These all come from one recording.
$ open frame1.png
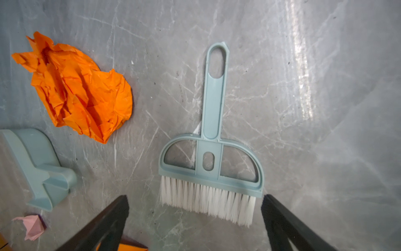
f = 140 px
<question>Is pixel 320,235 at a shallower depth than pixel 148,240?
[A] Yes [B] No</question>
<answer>[A] Yes</answer>
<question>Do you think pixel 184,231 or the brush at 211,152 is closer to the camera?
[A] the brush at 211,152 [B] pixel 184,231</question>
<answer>[A] the brush at 211,152</answer>
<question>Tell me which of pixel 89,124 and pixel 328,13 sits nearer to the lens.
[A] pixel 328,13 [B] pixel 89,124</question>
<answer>[A] pixel 328,13</answer>
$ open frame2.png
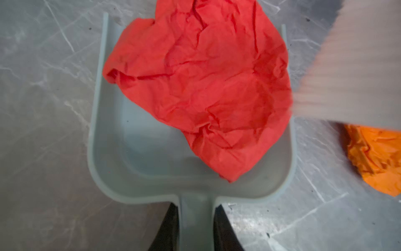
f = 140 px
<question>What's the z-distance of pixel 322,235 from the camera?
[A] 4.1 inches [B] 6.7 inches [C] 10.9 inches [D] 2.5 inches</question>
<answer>[A] 4.1 inches</answer>
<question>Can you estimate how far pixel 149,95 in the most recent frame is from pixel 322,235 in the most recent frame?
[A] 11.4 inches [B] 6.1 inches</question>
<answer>[B] 6.1 inches</answer>
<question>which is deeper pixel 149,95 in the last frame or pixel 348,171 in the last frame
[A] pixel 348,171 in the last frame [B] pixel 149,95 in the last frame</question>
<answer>[A] pixel 348,171 in the last frame</answer>
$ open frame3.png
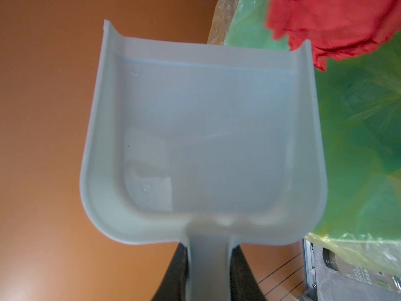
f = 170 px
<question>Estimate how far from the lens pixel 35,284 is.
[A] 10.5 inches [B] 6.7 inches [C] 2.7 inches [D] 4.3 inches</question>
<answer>[A] 10.5 inches</answer>
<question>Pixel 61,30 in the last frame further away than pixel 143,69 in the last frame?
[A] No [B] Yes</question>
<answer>[B] Yes</answer>
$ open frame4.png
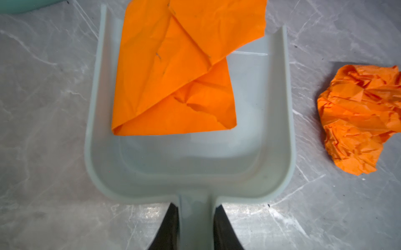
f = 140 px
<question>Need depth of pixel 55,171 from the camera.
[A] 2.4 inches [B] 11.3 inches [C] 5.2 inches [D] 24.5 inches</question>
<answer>[C] 5.2 inches</answer>
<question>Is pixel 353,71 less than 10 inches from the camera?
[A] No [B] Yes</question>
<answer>[B] Yes</answer>
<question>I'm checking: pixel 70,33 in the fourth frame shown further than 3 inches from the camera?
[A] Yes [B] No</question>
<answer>[A] Yes</answer>
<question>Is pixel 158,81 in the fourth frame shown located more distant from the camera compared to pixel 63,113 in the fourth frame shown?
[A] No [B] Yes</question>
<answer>[A] No</answer>
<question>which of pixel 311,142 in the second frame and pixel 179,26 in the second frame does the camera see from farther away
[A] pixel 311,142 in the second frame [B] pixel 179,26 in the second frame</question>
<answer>[A] pixel 311,142 in the second frame</answer>
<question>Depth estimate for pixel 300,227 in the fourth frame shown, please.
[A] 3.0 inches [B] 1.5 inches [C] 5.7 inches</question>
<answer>[C] 5.7 inches</answer>
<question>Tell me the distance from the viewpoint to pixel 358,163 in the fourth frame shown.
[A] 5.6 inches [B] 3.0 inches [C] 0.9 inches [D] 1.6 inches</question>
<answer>[A] 5.6 inches</answer>
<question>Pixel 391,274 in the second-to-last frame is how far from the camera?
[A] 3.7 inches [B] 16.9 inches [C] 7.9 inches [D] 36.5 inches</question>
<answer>[A] 3.7 inches</answer>
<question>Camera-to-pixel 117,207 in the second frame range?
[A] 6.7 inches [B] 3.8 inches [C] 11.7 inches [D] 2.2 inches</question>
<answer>[B] 3.8 inches</answer>
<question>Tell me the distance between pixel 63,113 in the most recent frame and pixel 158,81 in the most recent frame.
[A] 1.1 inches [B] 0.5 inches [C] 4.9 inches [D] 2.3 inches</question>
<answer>[C] 4.9 inches</answer>
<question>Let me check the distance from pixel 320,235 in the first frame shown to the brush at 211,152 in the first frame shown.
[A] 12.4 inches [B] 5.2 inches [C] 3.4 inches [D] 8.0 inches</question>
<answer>[B] 5.2 inches</answer>
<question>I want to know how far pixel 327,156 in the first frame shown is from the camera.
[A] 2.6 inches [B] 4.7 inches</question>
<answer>[B] 4.7 inches</answer>
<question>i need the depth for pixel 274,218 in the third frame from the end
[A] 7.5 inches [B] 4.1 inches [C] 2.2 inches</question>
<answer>[B] 4.1 inches</answer>
